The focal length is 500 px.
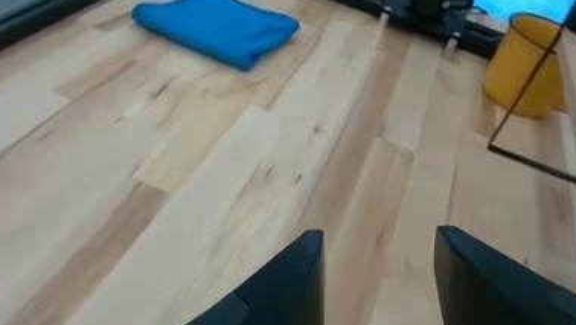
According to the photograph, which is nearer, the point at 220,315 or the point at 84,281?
the point at 220,315

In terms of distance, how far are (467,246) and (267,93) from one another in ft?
1.483

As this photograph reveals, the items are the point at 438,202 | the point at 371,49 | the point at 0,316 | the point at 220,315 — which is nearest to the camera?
the point at 220,315

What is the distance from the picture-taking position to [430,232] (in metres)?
0.428

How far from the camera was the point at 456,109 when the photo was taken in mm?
593

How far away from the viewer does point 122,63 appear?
0.515 meters

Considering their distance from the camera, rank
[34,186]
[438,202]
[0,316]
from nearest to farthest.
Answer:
[0,316], [34,186], [438,202]

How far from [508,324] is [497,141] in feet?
1.768

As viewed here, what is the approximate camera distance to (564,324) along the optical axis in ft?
0.198

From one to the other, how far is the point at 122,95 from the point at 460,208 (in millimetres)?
337

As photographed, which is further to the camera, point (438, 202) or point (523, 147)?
point (523, 147)

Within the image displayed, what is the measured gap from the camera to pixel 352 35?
680 mm

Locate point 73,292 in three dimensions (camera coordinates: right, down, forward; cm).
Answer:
(-13.4, 8.2, 32.4)

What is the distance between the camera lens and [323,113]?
1.729 ft

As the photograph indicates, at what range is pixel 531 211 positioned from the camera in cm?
48.0

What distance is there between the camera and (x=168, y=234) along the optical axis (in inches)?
14.62

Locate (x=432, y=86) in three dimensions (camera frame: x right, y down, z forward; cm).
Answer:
(18.6, -9.8, 62.3)

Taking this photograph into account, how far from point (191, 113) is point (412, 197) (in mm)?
224

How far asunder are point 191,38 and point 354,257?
12.30 inches

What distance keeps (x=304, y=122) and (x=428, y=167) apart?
0.446 ft

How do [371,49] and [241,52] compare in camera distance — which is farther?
[371,49]

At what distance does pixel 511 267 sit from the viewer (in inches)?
3.17

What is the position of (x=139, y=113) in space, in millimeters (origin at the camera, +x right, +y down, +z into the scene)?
(-134, -44, 464)
